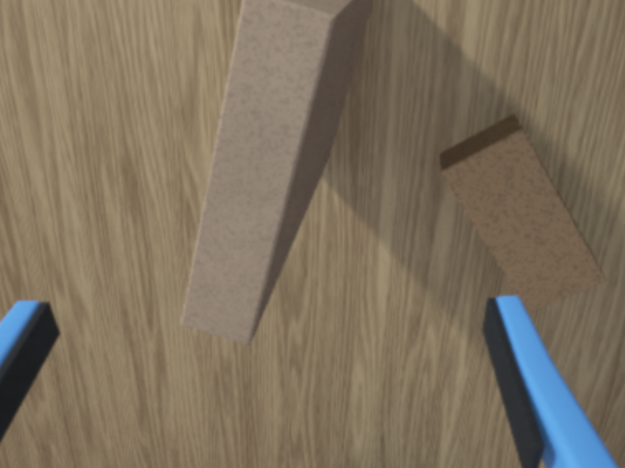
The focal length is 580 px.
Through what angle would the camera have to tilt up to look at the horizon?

about 59°

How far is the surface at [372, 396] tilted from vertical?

about 90°

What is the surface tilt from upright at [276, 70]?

about 90°

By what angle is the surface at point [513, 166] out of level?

about 0°

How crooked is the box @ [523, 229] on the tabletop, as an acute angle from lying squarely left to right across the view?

about 55°

